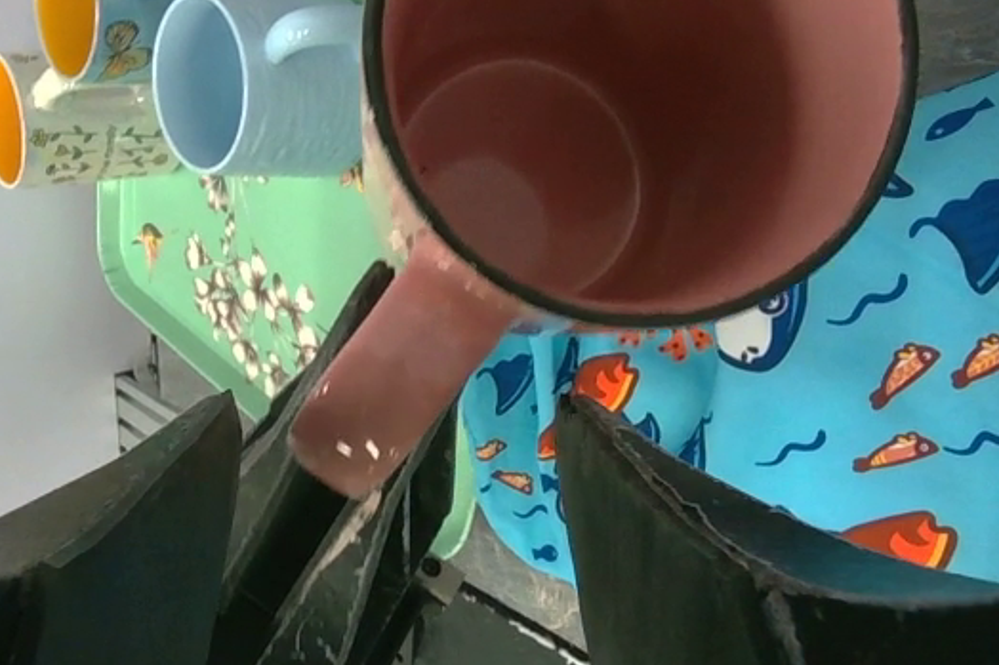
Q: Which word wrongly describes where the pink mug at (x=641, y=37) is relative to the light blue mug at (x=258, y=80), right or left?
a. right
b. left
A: b. left
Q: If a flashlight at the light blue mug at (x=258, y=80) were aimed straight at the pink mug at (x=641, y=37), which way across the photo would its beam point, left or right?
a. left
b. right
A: b. right
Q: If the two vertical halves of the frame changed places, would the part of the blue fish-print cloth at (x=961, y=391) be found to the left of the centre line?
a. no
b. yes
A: b. yes
